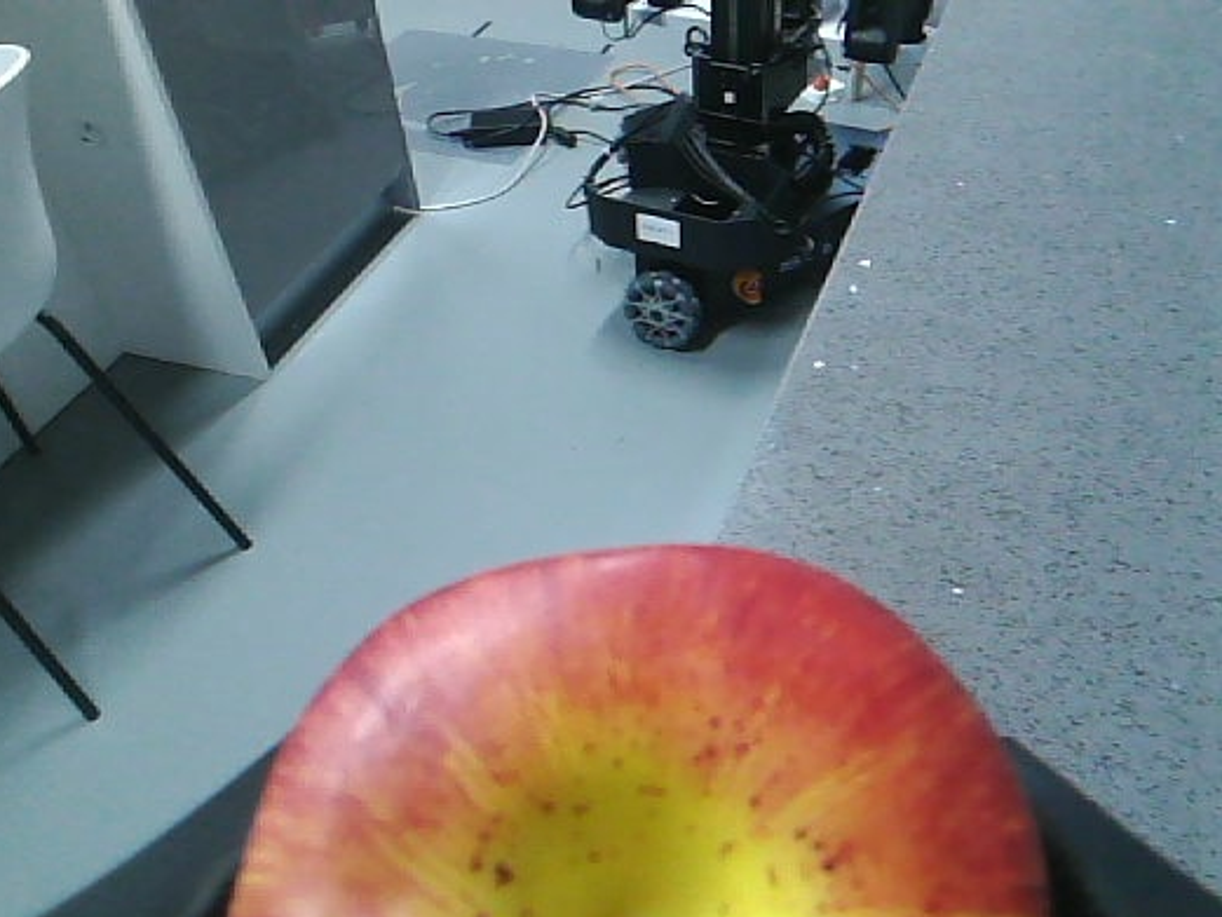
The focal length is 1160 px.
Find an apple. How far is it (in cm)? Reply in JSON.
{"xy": [643, 833], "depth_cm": 8.6}
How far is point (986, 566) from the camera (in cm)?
59.7
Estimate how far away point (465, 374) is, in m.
2.155
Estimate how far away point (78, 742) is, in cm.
161.6
